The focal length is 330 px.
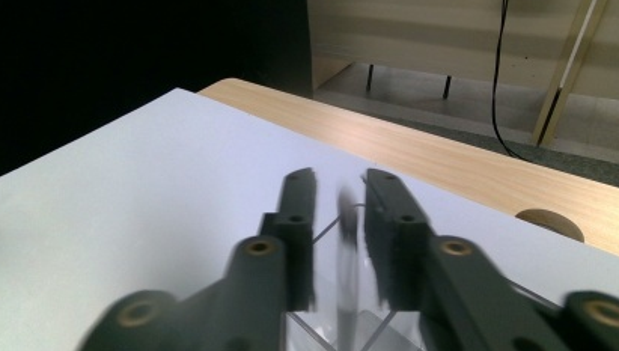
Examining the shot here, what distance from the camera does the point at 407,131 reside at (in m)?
0.406

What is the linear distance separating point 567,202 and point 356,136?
22.4cm

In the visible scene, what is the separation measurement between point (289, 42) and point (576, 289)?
115.4cm

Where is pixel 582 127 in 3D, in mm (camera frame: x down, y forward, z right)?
(-202, 1350, 1141)

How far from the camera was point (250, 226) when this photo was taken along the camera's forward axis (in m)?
0.292

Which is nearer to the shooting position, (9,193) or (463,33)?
(9,193)

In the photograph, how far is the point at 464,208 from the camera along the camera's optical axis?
0.272 metres

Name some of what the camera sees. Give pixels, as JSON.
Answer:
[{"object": "dark pen", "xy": [347, 244]}]

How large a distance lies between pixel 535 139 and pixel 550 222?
126.0 centimetres

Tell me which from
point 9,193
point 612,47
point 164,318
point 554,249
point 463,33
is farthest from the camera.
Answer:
point 463,33

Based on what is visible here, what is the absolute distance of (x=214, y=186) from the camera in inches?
13.46

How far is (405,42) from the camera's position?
4.449 feet

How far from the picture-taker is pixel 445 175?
1.103 feet

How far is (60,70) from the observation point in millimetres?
668

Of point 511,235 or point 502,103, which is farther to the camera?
point 502,103

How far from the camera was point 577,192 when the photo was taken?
29.5 centimetres

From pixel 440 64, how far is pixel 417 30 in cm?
16.1

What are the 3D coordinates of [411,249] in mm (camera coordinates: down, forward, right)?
(18, 78, 24)
